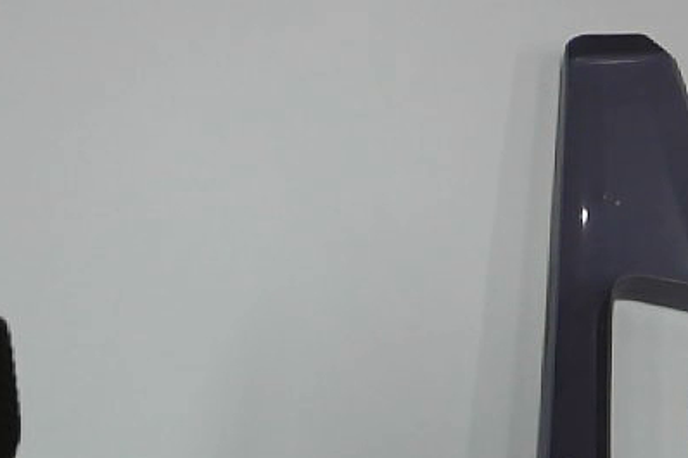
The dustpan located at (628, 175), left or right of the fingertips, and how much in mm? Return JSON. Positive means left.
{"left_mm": -157}
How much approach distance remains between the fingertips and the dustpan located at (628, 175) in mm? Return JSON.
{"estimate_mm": 353}
